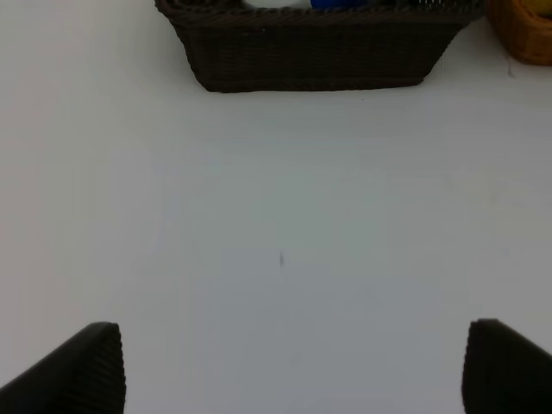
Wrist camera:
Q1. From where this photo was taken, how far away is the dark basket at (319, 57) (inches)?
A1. 19.7 in, roughly.

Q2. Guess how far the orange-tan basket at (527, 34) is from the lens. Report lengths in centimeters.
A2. That's 54.7 cm.

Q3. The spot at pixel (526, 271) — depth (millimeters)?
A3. 435 mm, roughly.

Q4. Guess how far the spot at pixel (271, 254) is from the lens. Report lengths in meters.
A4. The camera is 0.429 m from the spot at pixel (271, 254).

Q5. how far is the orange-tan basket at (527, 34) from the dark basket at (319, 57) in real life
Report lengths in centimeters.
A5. Looks like 22.6 cm.

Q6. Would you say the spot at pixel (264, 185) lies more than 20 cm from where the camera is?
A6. Yep

